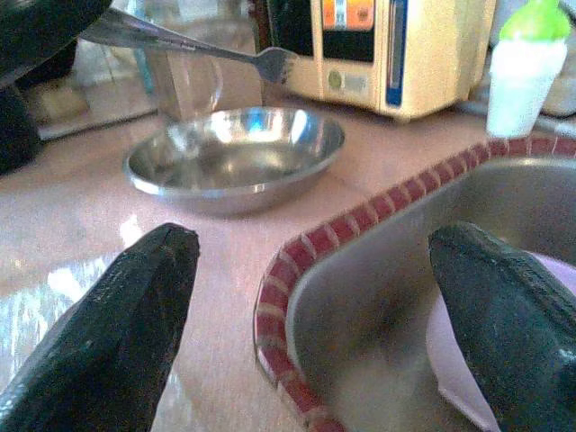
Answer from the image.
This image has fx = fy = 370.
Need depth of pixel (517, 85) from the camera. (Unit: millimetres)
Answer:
303 mm
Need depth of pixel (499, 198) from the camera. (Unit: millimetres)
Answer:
320 mm
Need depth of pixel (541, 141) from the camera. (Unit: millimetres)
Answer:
320 mm
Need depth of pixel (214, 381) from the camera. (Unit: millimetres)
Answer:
154 mm
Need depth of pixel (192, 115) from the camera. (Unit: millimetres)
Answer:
400 mm
